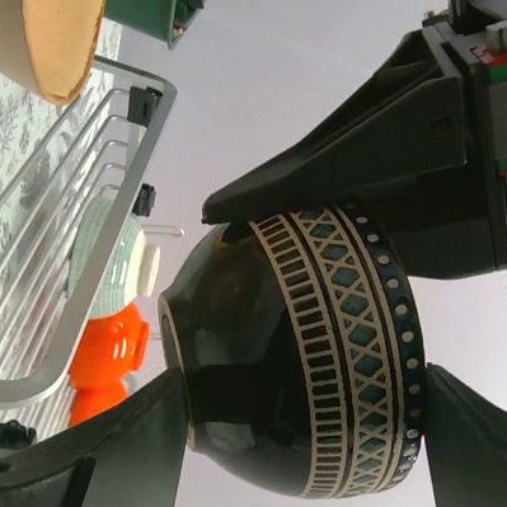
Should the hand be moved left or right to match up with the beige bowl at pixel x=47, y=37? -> Easy: left.
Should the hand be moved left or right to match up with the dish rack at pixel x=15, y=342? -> Easy: left.
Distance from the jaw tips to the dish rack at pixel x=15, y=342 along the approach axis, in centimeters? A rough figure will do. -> Approximately 18 cm.
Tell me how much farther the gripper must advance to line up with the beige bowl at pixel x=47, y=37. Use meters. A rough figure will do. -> That'd be 0.14 m.
